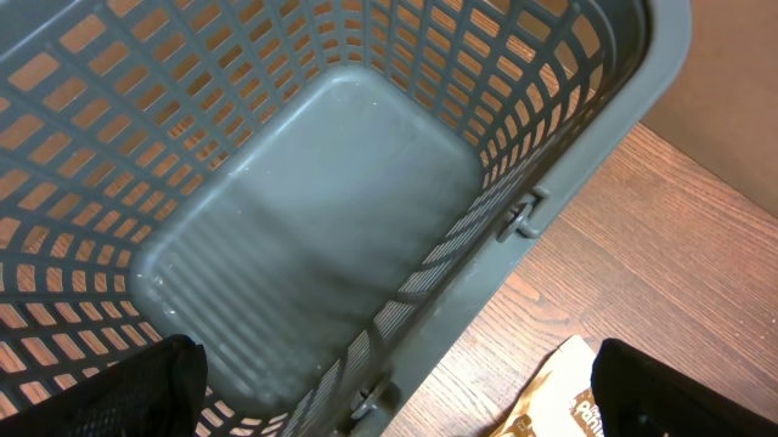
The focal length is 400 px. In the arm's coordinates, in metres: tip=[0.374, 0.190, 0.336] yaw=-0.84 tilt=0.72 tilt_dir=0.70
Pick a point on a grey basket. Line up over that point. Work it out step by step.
Grey basket: at (276, 157)
Where the gripper would land: (383, 348)
Offset right in the image ≈ -0.119 m
Offset up in the image ≈ 0.191 m
Image right, in the arm's axes = (cos(yaw), sin(yaw)) = (cos(-0.84), sin(-0.84)) = (0.667, -0.745)
Image up, in the arm's axes = (-sin(yaw), cos(yaw)) = (0.745, 0.667)
Move = offset right * image right + offset up * image up = -0.119 * (0.667, -0.745) + 0.191 * (0.745, 0.667) = (0.063, 0.216) m
Target = tip + move = (0.374, 0.190) + (0.063, 0.216) = (0.437, 0.406) m
Distance to move = sqrt(0.063^2 + 0.216^2) = 0.225 m
Lined up before the move (within 0.02 m)? 0.225 >= 0.02, so no
